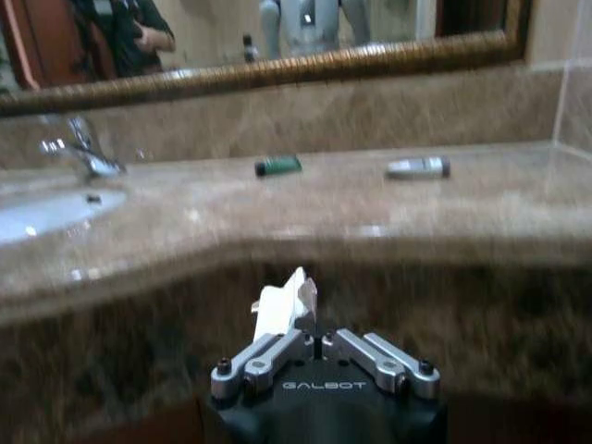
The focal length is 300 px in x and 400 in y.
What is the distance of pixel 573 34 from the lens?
60.1 centimetres

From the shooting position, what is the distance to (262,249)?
1.401ft

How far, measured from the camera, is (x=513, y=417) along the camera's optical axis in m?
0.476

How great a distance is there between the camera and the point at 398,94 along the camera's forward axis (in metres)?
0.685

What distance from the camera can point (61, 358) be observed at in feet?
1.296

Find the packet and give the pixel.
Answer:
[281, 311]

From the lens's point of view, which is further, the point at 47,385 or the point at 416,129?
the point at 416,129

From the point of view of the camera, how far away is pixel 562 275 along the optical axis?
14.81 inches

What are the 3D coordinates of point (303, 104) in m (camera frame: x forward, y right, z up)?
(0.732, 0.013, 0.223)

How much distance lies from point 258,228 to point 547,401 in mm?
462

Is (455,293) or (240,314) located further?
(240,314)

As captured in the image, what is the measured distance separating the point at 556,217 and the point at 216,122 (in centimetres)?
70.3

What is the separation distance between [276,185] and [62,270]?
0.345m

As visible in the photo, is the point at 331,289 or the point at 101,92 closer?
the point at 331,289

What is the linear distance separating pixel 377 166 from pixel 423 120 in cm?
16.2

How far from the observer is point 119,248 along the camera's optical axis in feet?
1.350

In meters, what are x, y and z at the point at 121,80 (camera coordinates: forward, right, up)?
(0.799, -0.472, 0.295)

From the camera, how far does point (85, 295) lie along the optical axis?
373 mm
